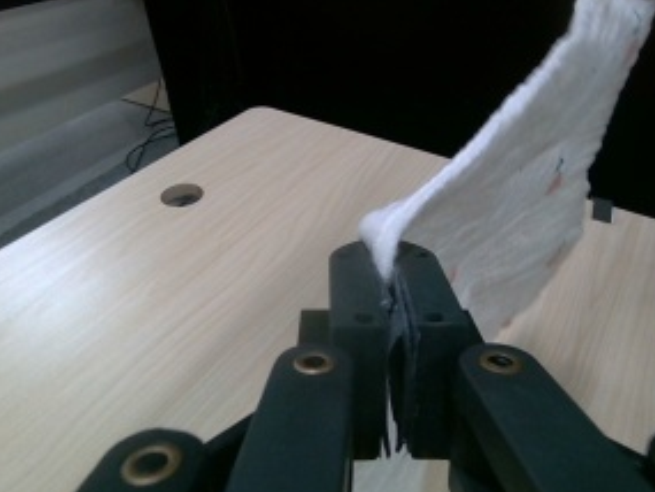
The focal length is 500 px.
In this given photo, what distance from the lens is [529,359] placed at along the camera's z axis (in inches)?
2.81

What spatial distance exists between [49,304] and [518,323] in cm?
42.0

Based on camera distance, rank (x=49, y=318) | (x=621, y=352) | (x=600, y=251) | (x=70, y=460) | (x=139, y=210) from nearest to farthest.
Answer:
(x=70, y=460) → (x=621, y=352) → (x=49, y=318) → (x=600, y=251) → (x=139, y=210)

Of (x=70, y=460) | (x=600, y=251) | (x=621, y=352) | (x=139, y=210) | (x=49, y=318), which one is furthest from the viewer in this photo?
(x=139, y=210)

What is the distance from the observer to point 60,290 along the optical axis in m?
0.466

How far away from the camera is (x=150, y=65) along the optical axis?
77.07 inches

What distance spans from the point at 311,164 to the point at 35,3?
134.7 cm

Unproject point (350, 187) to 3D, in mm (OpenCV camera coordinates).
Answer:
(28, -71, 604)

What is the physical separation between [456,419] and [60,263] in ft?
1.666

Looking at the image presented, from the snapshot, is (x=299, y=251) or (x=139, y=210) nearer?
(x=299, y=251)

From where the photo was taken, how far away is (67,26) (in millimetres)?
1603

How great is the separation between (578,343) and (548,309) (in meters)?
0.041

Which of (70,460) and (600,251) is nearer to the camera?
(70,460)

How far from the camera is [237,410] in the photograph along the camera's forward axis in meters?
0.369

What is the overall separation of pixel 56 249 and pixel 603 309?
53.3 centimetres

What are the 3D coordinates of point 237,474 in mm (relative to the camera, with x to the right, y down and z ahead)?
(-9, 24, 52)

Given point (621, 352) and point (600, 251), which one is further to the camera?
point (600, 251)

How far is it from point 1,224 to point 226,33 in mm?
954

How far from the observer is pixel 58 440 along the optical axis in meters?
0.350

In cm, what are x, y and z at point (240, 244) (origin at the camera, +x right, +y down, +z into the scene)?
(-9.0, -0.1, 51.8)

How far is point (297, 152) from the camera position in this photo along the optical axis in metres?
0.667

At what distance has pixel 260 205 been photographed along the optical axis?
571 mm

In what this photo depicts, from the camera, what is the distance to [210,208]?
0.568m
